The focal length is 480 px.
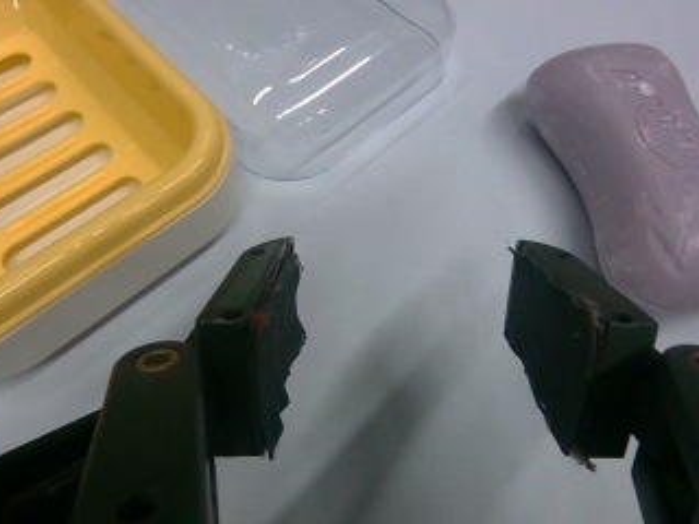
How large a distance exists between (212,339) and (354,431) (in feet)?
0.222

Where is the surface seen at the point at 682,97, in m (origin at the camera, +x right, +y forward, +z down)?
(0.099, 0.137, -0.049)

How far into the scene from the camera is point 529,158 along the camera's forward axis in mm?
165

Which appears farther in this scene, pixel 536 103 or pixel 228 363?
pixel 536 103

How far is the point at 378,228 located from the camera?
0.152 m

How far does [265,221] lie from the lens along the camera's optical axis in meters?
0.152

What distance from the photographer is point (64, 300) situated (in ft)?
0.367

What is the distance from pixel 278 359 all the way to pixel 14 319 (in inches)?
2.58

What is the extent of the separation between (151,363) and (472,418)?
3.54 inches

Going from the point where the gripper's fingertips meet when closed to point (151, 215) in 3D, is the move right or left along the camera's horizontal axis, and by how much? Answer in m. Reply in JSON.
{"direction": "left", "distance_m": 0.060}

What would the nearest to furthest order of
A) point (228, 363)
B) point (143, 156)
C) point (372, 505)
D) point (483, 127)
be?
point (228, 363) → point (372, 505) → point (143, 156) → point (483, 127)

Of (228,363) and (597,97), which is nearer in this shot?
(228,363)

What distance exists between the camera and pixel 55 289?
0.356 ft

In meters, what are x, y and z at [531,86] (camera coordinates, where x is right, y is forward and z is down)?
(0.060, 0.153, -0.057)

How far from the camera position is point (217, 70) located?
0.177m

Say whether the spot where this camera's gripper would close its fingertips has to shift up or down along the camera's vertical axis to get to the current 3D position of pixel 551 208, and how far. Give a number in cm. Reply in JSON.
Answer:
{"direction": "up", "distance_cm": 2.0}

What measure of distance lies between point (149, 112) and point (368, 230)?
2.97 inches

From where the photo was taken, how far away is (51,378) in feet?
0.428

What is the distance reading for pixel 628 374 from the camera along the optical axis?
0.231 feet

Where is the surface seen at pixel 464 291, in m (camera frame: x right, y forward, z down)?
(0.035, 0.144, 0.009)

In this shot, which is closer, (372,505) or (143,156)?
(372,505)

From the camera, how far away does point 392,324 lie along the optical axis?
13.9 cm

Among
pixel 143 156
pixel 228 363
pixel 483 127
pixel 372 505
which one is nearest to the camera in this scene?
pixel 228 363

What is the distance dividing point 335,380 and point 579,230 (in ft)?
0.305

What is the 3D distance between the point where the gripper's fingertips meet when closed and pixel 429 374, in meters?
0.038

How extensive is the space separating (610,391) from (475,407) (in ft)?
0.202

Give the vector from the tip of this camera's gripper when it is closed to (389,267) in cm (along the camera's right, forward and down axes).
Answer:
(0.0, 3.5, 0.0)
